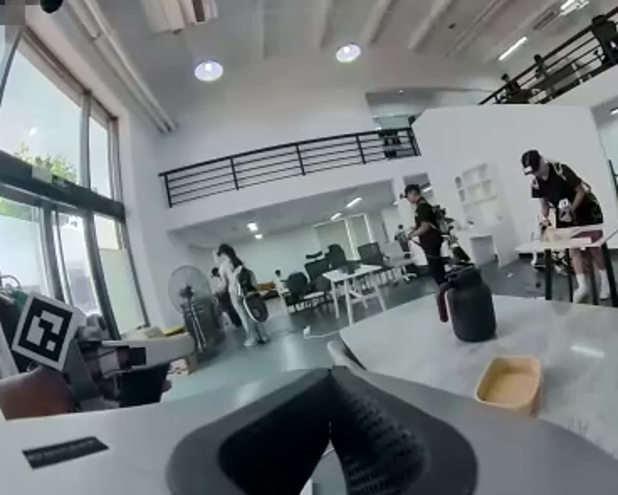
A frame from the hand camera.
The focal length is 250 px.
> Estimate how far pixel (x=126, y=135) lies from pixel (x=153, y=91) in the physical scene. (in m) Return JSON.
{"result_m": 2.03}
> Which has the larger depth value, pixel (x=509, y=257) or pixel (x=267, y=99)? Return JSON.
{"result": "pixel (x=267, y=99)"}
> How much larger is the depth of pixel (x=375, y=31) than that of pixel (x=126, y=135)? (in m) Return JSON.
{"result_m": 1.22}
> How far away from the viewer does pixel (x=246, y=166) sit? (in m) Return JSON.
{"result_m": 5.31}
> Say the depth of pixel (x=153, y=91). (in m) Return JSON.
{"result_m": 4.98}
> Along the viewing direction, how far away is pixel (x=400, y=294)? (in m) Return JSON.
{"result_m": 4.15}
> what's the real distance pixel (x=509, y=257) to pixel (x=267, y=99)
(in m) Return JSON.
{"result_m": 6.06}
